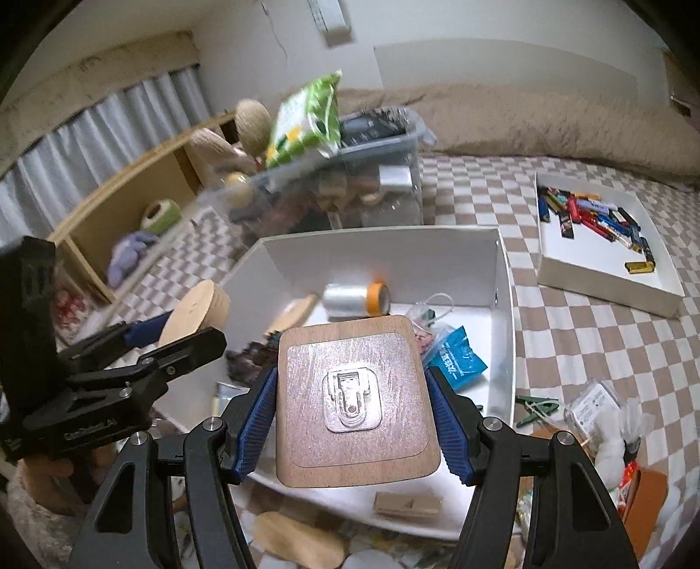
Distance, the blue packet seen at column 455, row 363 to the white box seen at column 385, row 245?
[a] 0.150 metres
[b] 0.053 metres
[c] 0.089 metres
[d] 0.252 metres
a
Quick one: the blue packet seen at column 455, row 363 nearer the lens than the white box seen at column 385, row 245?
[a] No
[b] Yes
b
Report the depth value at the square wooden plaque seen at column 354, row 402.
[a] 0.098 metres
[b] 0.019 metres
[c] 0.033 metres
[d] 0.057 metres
a
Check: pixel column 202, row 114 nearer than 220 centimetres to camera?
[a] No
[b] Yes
b
